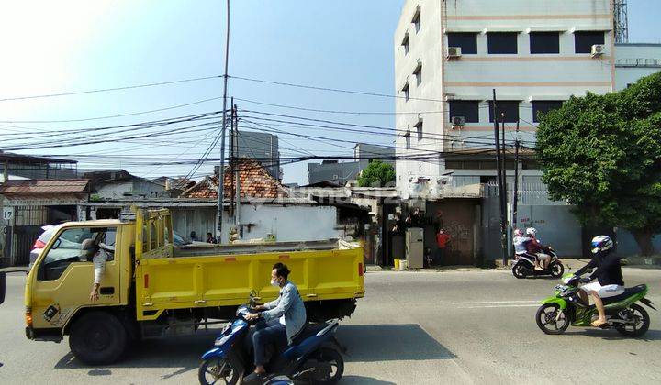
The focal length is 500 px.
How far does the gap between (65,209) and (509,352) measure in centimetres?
2191

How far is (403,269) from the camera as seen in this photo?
19047 millimetres

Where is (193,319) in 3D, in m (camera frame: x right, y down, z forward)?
(-1.81, 1.67, 6.53)

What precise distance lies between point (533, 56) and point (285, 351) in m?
28.8

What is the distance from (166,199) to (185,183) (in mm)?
15534

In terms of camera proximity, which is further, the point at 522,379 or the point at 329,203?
the point at 329,203

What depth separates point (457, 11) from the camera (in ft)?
96.4

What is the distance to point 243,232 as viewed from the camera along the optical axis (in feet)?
73.3

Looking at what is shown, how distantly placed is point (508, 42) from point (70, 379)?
96.7 feet

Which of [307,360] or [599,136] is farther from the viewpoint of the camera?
[599,136]

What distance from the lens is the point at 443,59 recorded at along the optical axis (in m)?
29.2

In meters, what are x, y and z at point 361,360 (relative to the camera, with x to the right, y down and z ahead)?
(0.40, 2.19, 6.44)

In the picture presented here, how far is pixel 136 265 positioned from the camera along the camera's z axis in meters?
6.23

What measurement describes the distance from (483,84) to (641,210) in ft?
43.6

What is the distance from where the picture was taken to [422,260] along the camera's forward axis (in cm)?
1927

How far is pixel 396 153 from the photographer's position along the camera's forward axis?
4016 centimetres

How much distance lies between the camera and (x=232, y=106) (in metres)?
20.4

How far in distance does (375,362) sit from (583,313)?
343 cm

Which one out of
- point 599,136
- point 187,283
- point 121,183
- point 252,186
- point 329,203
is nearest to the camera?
point 187,283

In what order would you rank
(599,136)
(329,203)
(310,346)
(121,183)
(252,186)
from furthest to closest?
1. (121,183)
2. (252,186)
3. (329,203)
4. (599,136)
5. (310,346)

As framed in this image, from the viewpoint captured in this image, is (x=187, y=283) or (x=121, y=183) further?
(x=121, y=183)

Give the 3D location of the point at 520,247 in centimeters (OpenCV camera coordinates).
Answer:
(590, 173, 1543)

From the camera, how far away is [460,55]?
2917 centimetres
